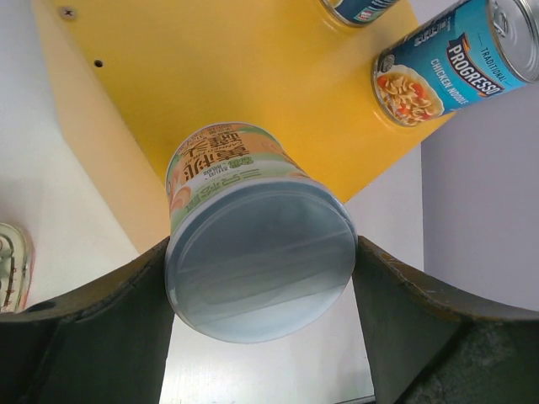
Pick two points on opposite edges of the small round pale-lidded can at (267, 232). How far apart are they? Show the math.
Real span ≈ 6.9 cm
Edge pixels: (171, 231), (356, 233)
Apparent span = √((356 - 171)² + (233 - 231)²) = 185 px
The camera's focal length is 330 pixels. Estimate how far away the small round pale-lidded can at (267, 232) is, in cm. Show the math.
Depth = focal length × real span / apparent span = 330 × 6.9 / 185 = 12.3 cm
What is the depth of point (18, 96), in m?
0.47
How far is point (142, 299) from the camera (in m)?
0.10
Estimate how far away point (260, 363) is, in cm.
60.2
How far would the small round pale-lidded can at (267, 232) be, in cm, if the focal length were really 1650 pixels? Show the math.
Depth = focal length × real span / apparent span = 1650 × 6.9 / 185 = 61.5 cm
